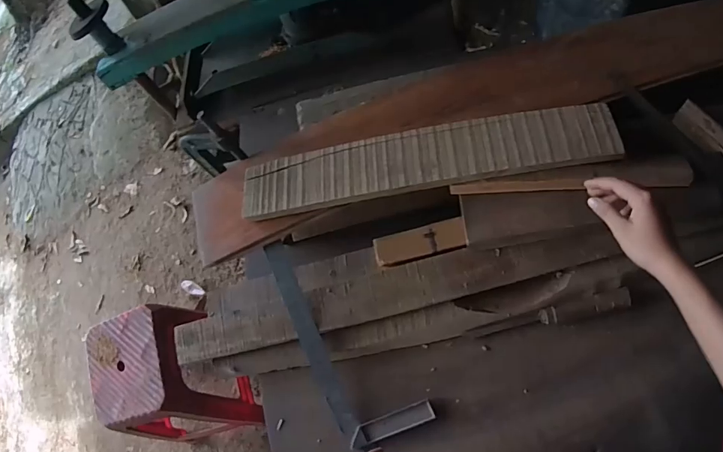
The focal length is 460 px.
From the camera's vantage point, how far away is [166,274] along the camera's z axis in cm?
169.2

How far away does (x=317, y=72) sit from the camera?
0.725 meters

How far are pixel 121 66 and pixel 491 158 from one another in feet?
1.937

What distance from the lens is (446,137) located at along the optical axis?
1.782ft

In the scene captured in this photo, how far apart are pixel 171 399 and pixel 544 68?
1.017 metres

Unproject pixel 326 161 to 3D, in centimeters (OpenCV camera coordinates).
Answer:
(-4.6, -8.1, 58.0)

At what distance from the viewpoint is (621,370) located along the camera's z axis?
499mm

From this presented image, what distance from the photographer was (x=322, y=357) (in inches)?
22.62

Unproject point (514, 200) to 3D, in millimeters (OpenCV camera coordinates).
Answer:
(181, -32, 527)

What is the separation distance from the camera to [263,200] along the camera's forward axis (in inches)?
22.80

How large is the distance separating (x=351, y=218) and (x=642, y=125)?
1.308ft

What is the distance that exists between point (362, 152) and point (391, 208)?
8.5 centimetres

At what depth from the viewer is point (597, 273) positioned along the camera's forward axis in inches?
20.64

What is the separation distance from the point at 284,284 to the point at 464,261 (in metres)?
0.232

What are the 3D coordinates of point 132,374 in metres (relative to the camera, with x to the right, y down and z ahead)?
(-0.585, 0.342, 0.999)

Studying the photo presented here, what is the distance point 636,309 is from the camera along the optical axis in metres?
0.515

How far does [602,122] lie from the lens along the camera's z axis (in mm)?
495
